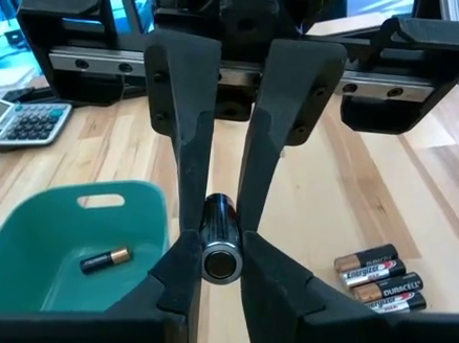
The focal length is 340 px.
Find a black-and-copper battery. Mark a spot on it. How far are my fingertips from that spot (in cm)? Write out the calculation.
Where the fingertips would meet: at (222, 250), depth ≈ 11.0 cm
Black-and-copper battery: at (116, 256), depth ≈ 32.6 cm
Ahead = object depth - fingertip depth = 32.6 - 11.0 = 21.6 cm
Right of the fingertips ≈ -8.1 cm
Down from the fingertips ≈ 4.4 cm
Total distance = √(ahead² + right² + down²) = √(21.6² + (-8.1)² + 4.4²) = 23.5 cm
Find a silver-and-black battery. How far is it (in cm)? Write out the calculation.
Position in the image: (221, 235)
Edge pixels: (202, 239), (240, 238)
Span in the image = √((240 - 202)² + (239 - 238)²) = 38 px
Actual span ≈ 1.2 cm
Distance = focal length · actual span / span in the image = 340 · 1.2 / 38 = 10.7 cm
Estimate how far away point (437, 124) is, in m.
0.39
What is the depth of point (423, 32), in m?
0.13
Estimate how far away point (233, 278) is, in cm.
9.9
